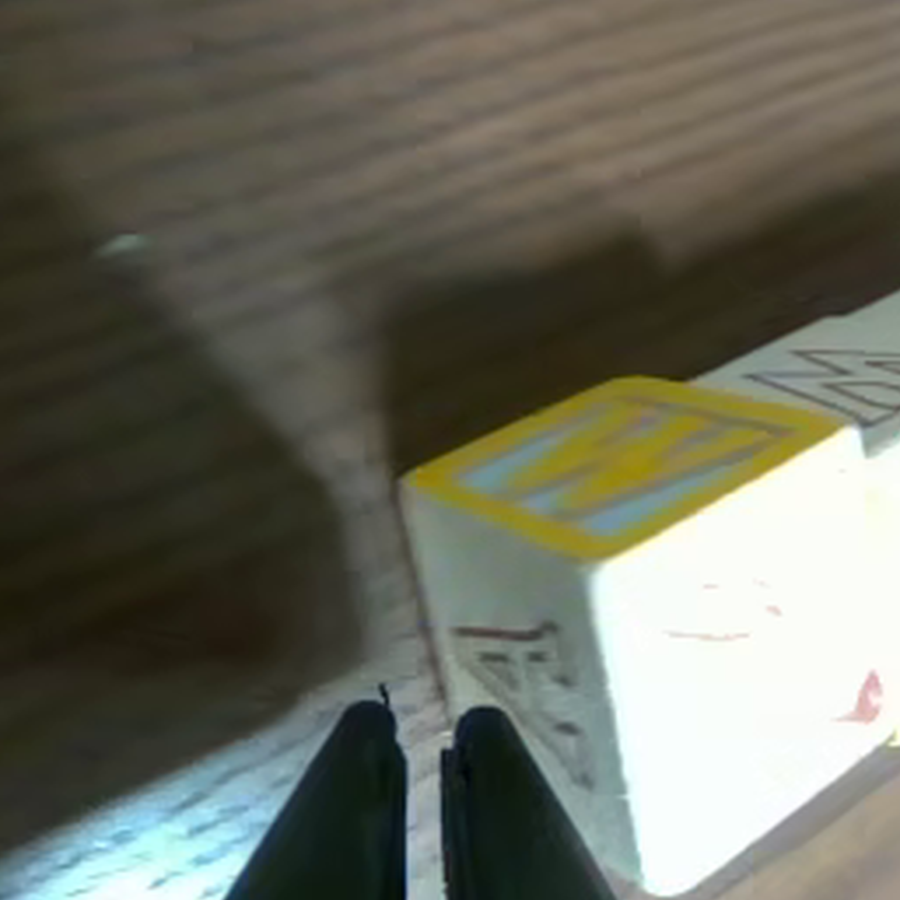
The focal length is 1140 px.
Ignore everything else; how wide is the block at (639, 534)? 4.0 centimetres
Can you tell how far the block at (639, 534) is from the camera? 8.5 centimetres
